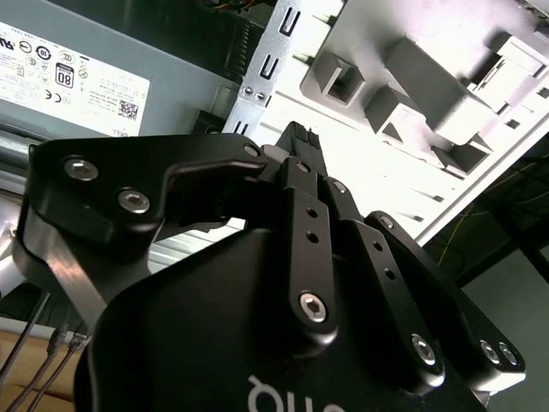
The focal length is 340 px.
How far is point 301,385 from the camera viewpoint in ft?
0.204

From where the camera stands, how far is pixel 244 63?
8.31 inches

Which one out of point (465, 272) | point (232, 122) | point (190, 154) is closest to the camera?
point (190, 154)

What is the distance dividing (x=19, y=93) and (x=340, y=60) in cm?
25.0

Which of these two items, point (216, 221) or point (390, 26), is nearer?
point (216, 221)

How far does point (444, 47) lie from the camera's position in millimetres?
318

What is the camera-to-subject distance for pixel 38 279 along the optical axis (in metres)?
0.086

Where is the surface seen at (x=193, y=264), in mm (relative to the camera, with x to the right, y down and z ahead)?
(-17, 13, 74)

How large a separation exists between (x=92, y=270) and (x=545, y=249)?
1594mm

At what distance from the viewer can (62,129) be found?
0.198m

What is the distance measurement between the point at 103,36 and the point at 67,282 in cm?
14.2

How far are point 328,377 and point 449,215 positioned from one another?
46.7 cm

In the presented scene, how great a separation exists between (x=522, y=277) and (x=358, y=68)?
178.4 centimetres

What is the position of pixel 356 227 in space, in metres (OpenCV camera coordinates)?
(0.027, 0.007, 0.109)

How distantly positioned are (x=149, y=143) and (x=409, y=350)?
0.083 metres

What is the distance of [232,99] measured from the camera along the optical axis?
18.9 centimetres

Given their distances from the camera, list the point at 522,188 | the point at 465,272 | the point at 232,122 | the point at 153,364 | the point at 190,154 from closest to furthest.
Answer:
1. the point at 153,364
2. the point at 190,154
3. the point at 232,122
4. the point at 522,188
5. the point at 465,272

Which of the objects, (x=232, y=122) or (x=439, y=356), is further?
(x=232, y=122)

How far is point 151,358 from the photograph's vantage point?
0.054 metres

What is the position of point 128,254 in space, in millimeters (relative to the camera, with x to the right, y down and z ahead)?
(-32, 11, 75)

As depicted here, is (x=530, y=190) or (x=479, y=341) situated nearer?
(x=479, y=341)

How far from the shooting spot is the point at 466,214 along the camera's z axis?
1.536 m

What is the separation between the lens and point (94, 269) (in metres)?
0.072
